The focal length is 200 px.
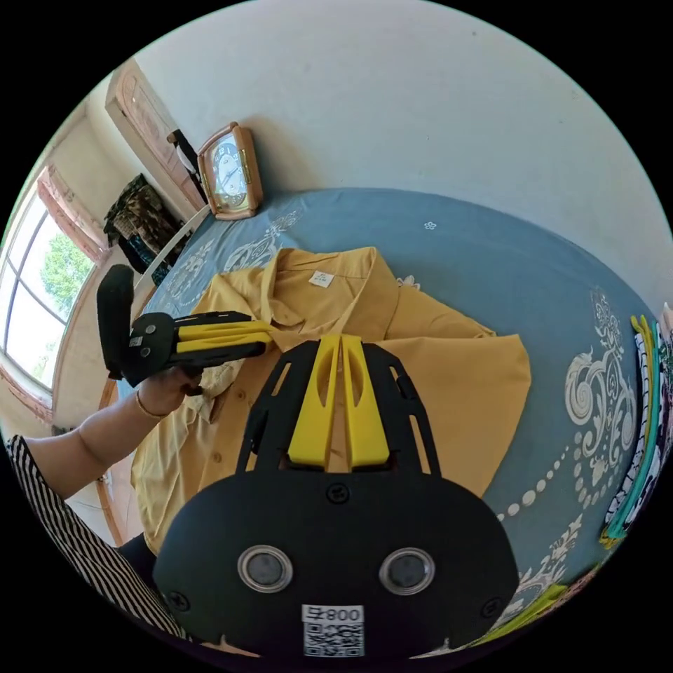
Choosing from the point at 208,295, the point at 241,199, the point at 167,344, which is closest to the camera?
the point at 167,344

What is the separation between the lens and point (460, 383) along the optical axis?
18.1cm

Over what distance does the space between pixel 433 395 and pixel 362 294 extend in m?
0.144

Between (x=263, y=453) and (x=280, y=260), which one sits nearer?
(x=263, y=453)

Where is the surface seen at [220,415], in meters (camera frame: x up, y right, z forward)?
(-0.118, -0.194, 0.274)

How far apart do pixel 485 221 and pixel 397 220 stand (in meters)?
0.182

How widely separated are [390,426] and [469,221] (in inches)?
16.30

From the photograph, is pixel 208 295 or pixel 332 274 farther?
pixel 208 295

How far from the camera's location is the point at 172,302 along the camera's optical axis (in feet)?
1.742

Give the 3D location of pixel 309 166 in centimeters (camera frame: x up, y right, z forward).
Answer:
(54.3, -9.1, 45.6)

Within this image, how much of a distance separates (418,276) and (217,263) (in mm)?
573

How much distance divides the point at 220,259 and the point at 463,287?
642 mm

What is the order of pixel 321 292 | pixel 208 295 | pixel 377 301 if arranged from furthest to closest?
pixel 208 295
pixel 321 292
pixel 377 301

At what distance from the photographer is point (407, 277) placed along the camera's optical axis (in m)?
0.280

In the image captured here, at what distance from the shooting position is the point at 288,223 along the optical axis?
464 mm

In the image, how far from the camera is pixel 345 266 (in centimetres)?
31.1

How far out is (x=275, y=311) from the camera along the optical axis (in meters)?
0.301

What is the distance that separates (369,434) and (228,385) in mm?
298

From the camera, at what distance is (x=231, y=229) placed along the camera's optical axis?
23.69 inches

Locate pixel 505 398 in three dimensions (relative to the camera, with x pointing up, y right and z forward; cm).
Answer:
(-5.9, 17.6, 15.8)

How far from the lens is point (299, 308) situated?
12.47 inches

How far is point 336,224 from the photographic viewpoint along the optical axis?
0.392 metres

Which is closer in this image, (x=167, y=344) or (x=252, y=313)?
(x=167, y=344)
